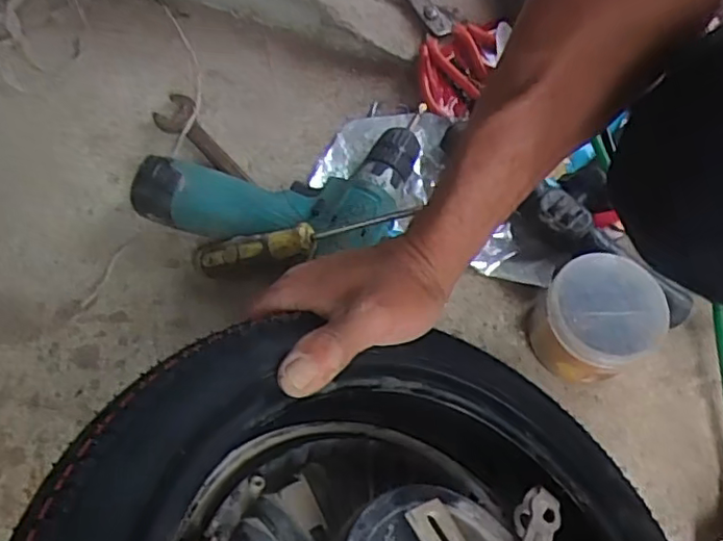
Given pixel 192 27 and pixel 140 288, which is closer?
pixel 140 288

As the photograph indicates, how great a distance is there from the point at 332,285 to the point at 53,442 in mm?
275

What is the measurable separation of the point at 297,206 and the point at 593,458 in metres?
0.28

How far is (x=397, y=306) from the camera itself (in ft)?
1.16

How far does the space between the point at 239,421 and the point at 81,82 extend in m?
0.45

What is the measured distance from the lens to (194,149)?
1.927ft

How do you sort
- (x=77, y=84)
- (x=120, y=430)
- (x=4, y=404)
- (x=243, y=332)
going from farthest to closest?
1. (x=77, y=84)
2. (x=4, y=404)
3. (x=243, y=332)
4. (x=120, y=430)

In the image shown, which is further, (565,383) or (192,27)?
(192,27)

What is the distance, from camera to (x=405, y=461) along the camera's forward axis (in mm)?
413

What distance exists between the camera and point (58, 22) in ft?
2.10

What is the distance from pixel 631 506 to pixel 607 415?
0.447ft

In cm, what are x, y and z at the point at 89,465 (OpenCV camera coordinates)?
(-11.4, 8.1, 27.1)

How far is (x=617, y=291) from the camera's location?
1.546 ft

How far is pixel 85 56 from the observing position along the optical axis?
626 millimetres

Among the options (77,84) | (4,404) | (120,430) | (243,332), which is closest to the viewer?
(120,430)

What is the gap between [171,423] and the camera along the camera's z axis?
0.29m

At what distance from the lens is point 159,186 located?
0.52 m

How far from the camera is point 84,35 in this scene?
2.082 ft

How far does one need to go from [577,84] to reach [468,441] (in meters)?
0.22

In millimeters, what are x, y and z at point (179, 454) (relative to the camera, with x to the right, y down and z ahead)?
(-80, 81, 284)

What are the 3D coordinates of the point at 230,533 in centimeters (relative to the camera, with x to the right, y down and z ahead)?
(-6.5, 13.2, 32.5)

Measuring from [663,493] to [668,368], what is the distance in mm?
97

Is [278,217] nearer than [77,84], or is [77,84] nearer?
[278,217]
